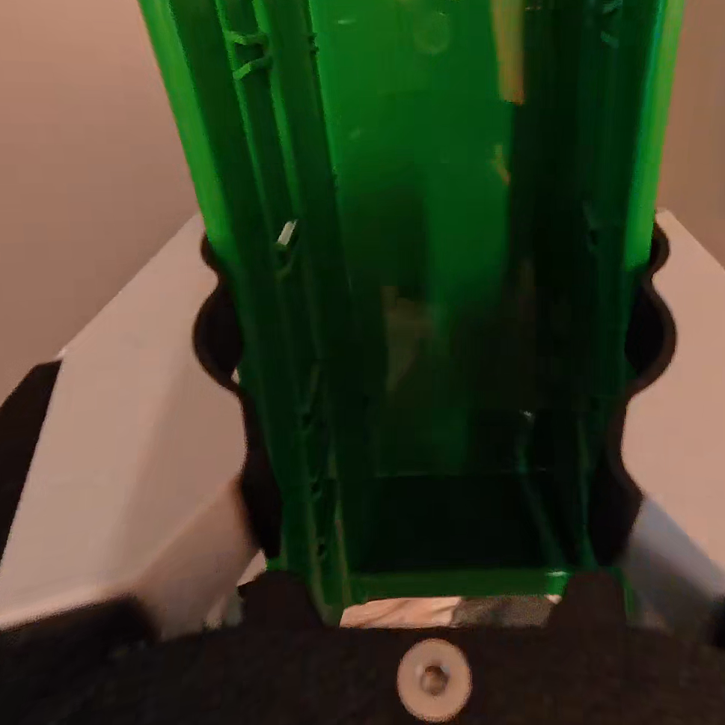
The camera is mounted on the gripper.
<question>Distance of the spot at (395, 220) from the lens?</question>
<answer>19cm</answer>
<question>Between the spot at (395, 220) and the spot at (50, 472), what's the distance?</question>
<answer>13cm</answer>
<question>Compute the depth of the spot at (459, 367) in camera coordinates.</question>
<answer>22cm</answer>
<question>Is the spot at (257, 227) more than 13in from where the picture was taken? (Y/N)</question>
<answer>N</answer>
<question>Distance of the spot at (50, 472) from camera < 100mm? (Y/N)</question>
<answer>Y</answer>
